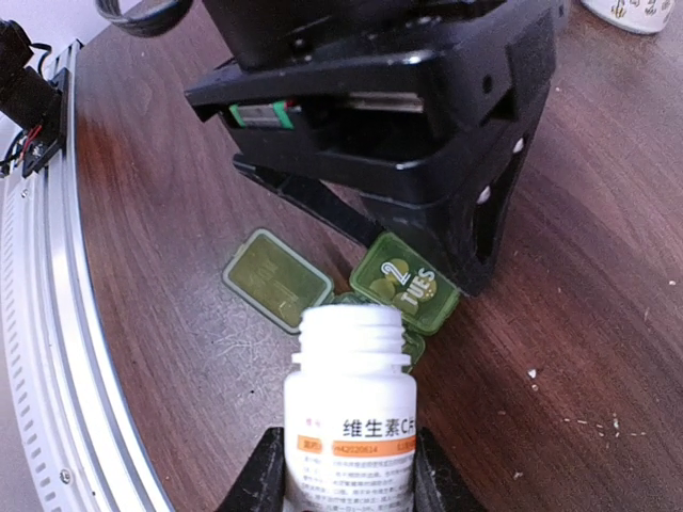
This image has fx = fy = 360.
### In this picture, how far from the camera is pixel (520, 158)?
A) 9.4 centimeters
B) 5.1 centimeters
A)

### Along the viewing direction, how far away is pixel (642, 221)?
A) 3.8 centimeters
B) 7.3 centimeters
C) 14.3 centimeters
C)

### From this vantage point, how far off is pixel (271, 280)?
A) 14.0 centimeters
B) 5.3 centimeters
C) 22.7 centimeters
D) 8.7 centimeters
A)

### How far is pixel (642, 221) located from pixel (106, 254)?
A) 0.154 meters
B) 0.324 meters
B)

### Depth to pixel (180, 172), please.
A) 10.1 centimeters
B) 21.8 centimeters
B)

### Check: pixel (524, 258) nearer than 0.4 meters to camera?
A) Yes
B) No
A)

